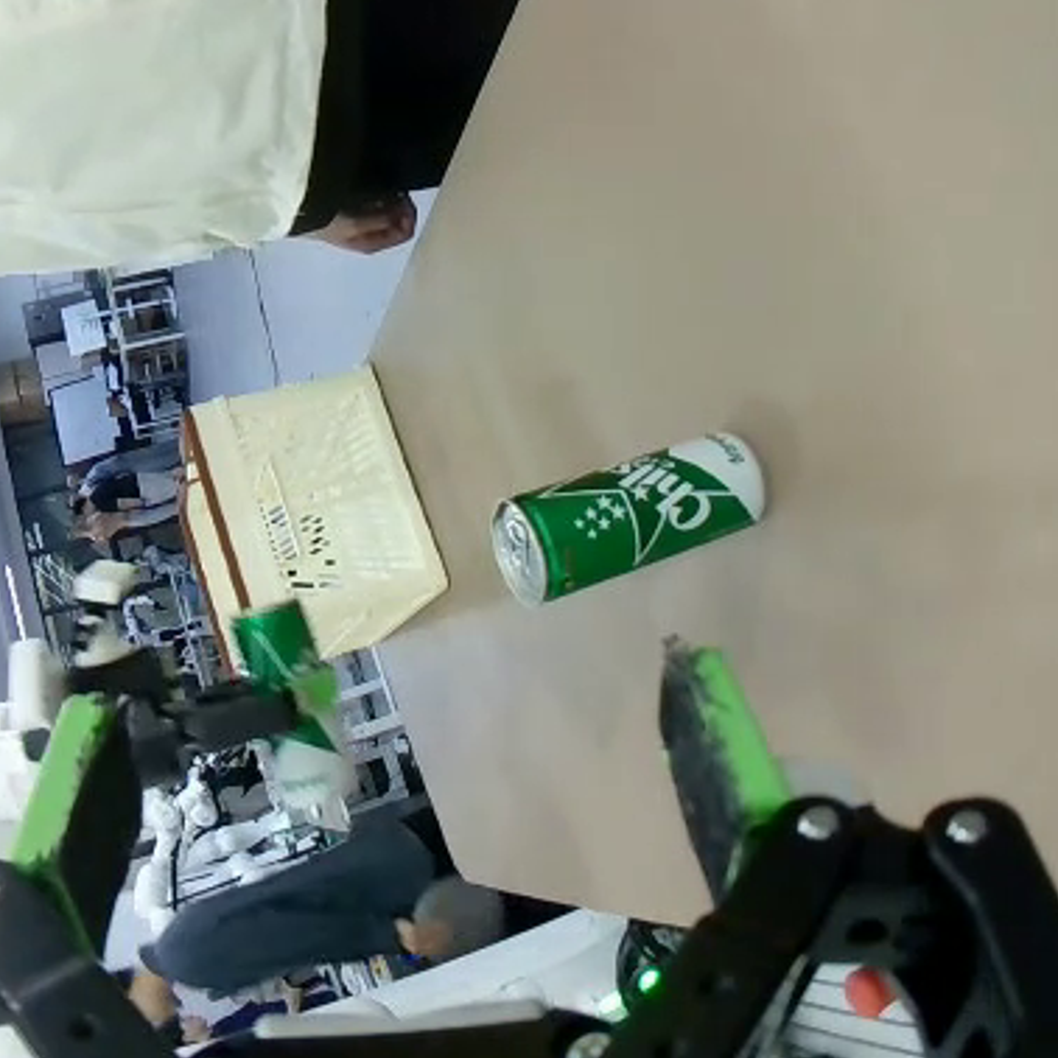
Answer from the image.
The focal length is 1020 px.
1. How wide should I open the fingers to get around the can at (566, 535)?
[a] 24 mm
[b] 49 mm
b
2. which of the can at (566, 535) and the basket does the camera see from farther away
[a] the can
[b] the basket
b
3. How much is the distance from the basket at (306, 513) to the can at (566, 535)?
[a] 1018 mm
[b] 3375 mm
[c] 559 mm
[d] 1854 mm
c
